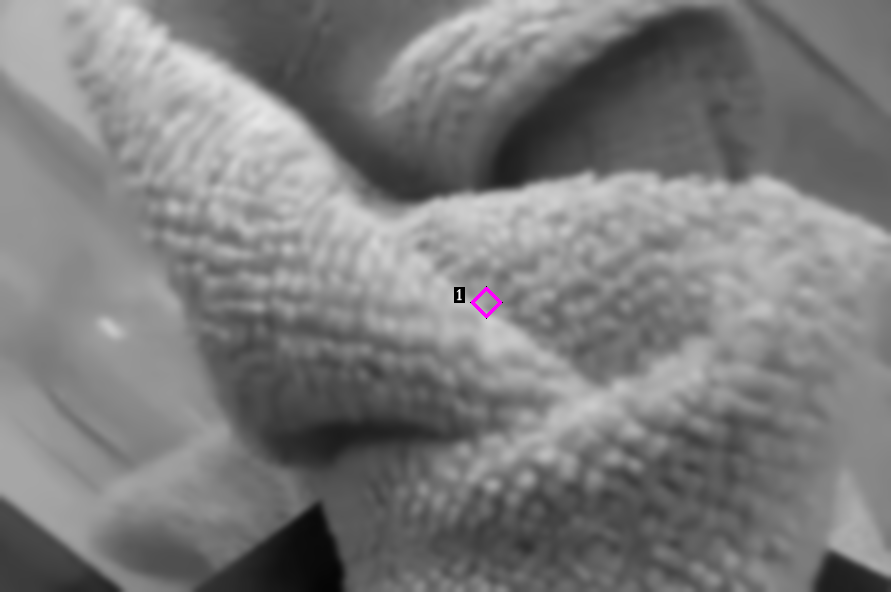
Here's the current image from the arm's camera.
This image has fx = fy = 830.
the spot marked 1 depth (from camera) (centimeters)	7.0
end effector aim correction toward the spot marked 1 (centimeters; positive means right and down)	(-0.8, -3.7)
